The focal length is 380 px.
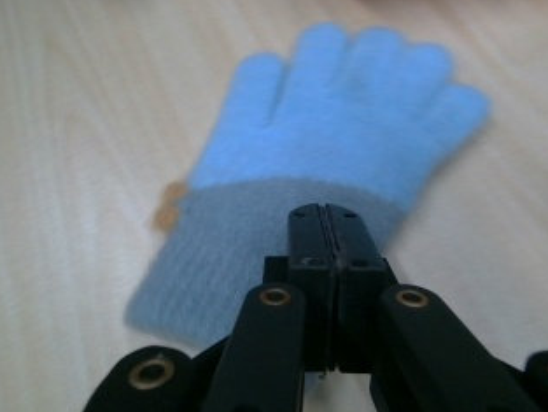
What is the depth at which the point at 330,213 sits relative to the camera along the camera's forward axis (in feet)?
0.33

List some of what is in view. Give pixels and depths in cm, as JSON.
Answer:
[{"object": "light blue knit glove", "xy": [333, 128], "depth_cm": 14.1}]

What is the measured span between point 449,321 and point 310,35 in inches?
5.11

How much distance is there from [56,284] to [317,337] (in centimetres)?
9.5

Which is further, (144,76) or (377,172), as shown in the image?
(144,76)

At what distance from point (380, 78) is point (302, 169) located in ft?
0.16

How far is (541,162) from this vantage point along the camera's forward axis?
0.13m

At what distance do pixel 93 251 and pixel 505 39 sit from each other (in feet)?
0.58

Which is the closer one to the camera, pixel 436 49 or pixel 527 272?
pixel 527 272

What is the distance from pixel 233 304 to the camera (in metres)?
0.10

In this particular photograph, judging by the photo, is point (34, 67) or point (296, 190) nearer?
point (296, 190)

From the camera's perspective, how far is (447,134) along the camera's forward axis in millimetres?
137

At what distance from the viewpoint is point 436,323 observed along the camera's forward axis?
0.204 feet

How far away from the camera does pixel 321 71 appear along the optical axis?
149 mm

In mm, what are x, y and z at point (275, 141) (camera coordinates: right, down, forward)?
(1, -24, 140)

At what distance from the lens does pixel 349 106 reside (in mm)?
144

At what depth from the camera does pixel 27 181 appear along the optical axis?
14.1cm

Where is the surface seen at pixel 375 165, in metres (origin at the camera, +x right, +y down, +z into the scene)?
(0.036, -0.014, 0.135)
